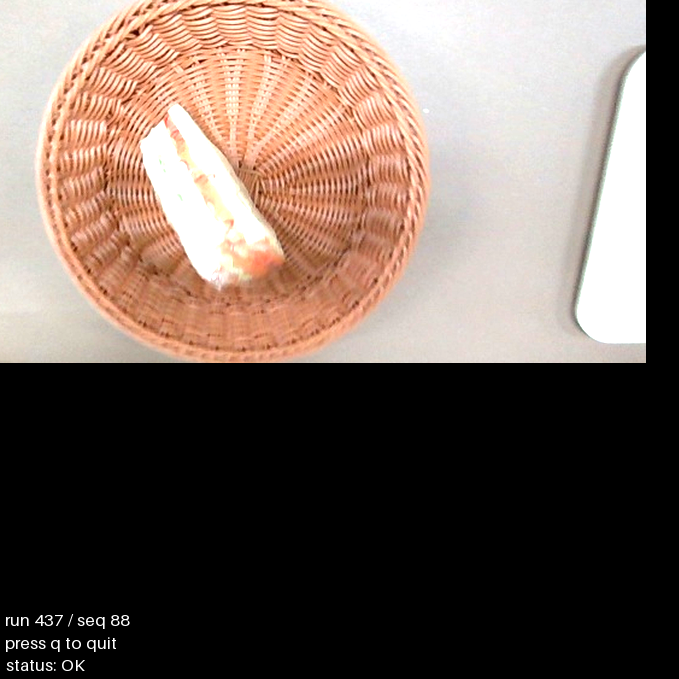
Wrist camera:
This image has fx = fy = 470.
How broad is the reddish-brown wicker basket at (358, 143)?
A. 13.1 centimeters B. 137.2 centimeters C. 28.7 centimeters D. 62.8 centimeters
C
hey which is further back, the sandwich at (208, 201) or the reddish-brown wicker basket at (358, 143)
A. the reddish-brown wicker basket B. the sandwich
A
